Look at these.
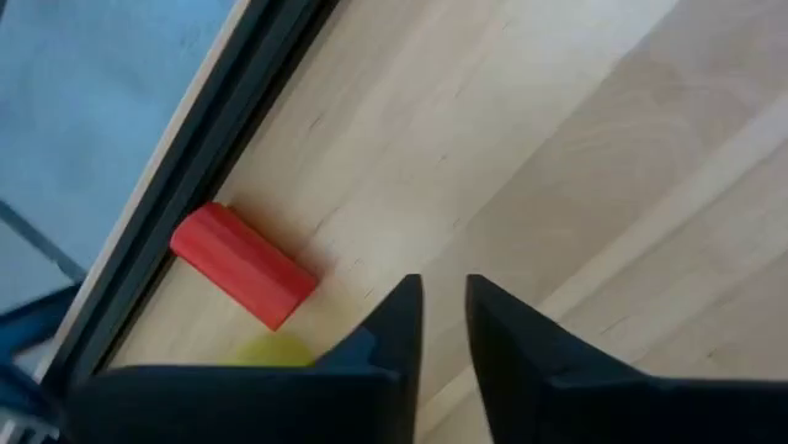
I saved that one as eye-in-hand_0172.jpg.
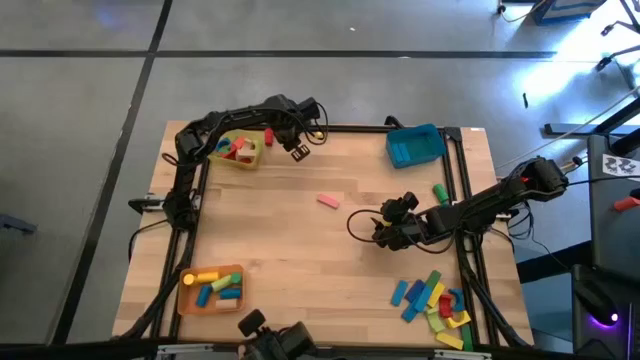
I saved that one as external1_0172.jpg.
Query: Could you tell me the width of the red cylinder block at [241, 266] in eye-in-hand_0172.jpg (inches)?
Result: ~1.2 inches.
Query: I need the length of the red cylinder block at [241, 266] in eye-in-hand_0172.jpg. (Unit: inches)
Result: ~2.5 inches.
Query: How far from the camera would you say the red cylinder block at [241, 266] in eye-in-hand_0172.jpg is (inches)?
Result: ~6.9 inches.
